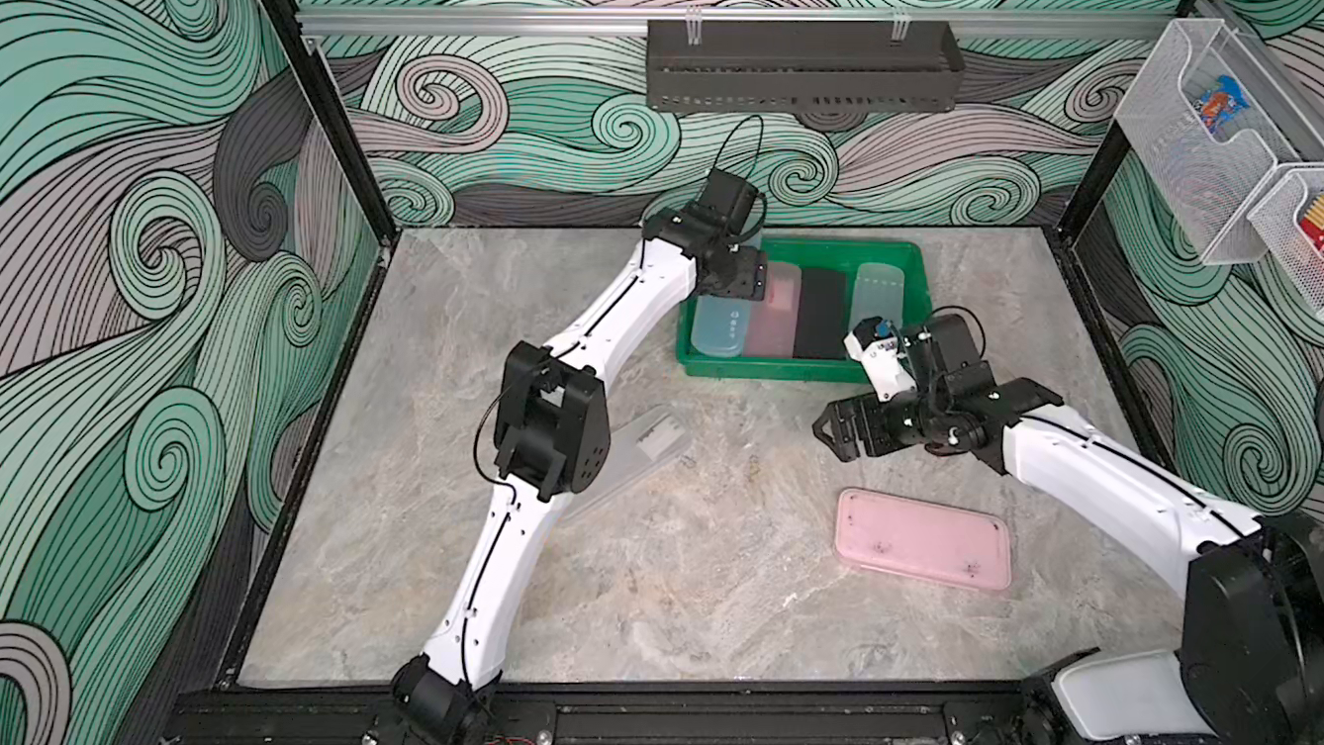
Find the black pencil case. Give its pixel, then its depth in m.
(820, 312), 1.106 m
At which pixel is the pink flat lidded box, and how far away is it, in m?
(964, 547), 0.855 m
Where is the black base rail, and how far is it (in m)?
(542, 739), 0.743 m
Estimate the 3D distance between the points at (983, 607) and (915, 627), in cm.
8.5
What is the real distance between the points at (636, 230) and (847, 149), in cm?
37.8
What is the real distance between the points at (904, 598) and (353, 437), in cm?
74.4
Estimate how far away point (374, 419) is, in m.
1.005
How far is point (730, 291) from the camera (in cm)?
92.1
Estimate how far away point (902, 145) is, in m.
1.161
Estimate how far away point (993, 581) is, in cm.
83.3
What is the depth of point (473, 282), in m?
1.166
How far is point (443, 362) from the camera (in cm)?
106.0
